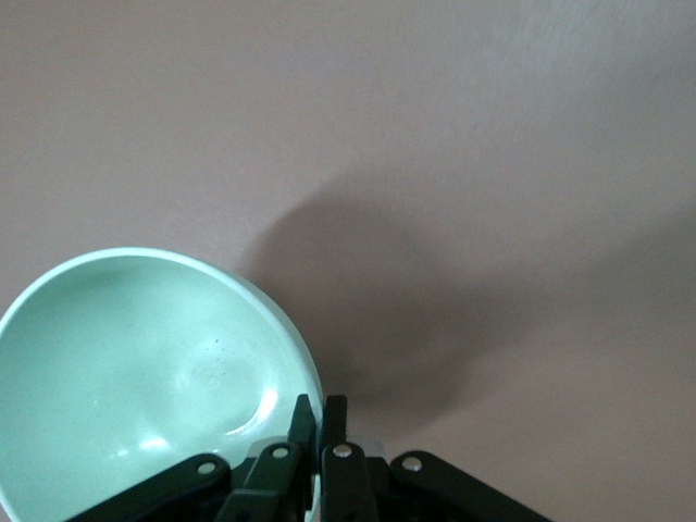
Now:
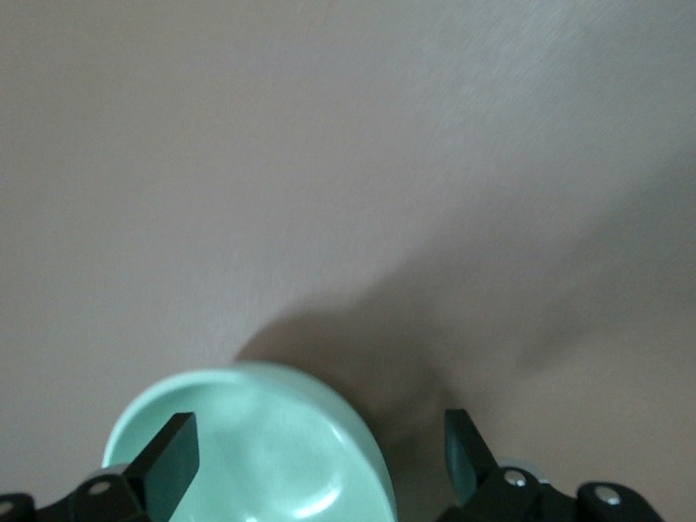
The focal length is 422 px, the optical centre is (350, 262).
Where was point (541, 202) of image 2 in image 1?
[534, 172]
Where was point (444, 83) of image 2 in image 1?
[470, 39]
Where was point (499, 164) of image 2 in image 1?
[505, 129]
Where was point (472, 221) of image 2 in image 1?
[468, 178]
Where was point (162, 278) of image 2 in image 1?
[166, 180]
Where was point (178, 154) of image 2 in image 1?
[201, 61]
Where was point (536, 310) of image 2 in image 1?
[508, 271]
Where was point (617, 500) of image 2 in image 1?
on the gripper
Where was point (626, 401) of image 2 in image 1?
[568, 366]
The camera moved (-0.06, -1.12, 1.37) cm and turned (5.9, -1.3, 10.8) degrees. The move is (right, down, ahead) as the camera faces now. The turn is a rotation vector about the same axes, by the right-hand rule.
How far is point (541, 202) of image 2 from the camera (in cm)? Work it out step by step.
Same point in image 1: (534, 172)
Lens distortion: small
Corrected for the turn = (534, 172) rotated by (-5.9, 1.3, -10.8) degrees = (526, 183)
Parallax in y = 183 - 202 = -19 px
Pixels from centre = 183 - 262 = -79 px
Depth = (focal length * move down - pixels from centre * move ahead) / parallax = (422 * (-1.12) - (-79) * 1.37) / (-19) = (-472.64 - (-108.23)) / (-19) = -364.41 / (-19) = 19.2 cm
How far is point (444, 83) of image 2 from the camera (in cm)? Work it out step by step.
Same point in image 1: (470, 39)
Lens distortion: small
Corrected for the turn = (470, 39) rotated by (-5.9, 1.3, -10.8) degrees = (436, 72)
Parallax in y = 72 - 83 = -11 px
Pixels from centre = 72 - 262 = -190 px
Depth = (focal length * move down - pixels from centre * move ahead) / parallax = (422 * (-1.12) - (-190) * 1.37) / (-11) = (-472.64 - (-260.3)) / (-11) = -212.34 / (-11) = 19.3 cm
